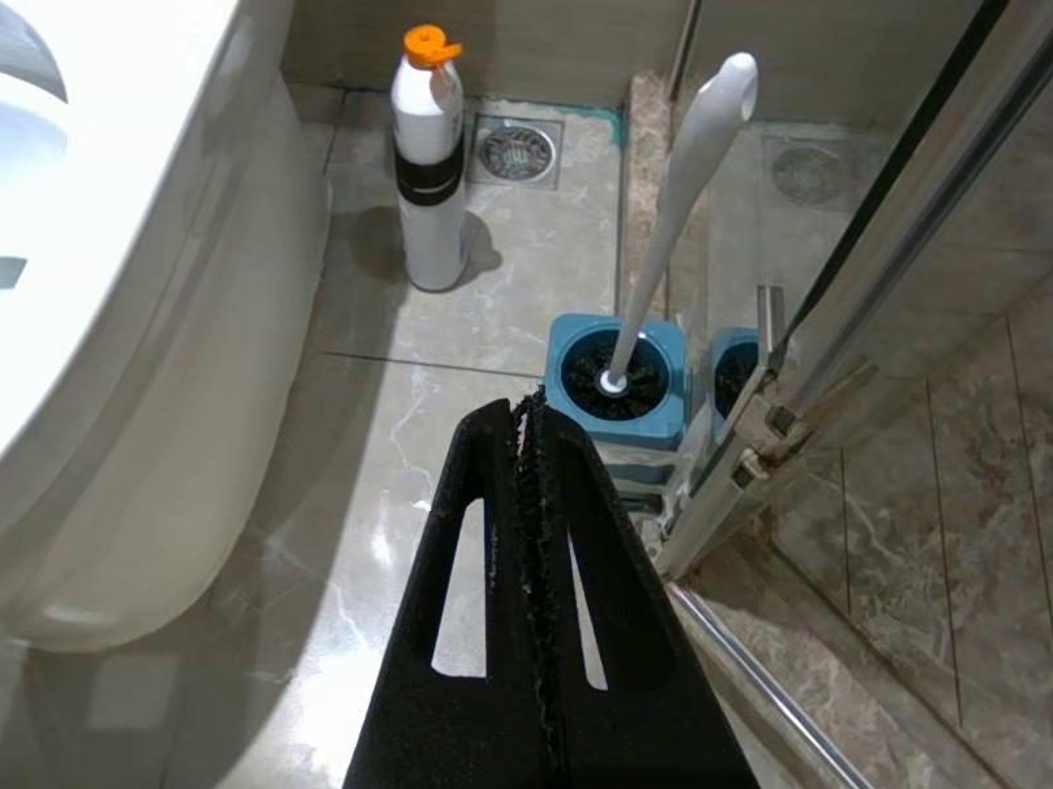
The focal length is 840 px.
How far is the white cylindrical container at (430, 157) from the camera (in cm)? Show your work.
True span ~ 5.8 cm
Opposite edges: (395, 159), (463, 156)
Span in pixels = sqrt((463 - 395)**2 + (159 - 156)**2) = 68 px
Distance from the camera = focal length * true span / span in pixels = 840 * 5.8 / 68 = 71.6 cm
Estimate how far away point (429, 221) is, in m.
0.759
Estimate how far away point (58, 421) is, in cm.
38.9
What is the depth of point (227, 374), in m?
0.688
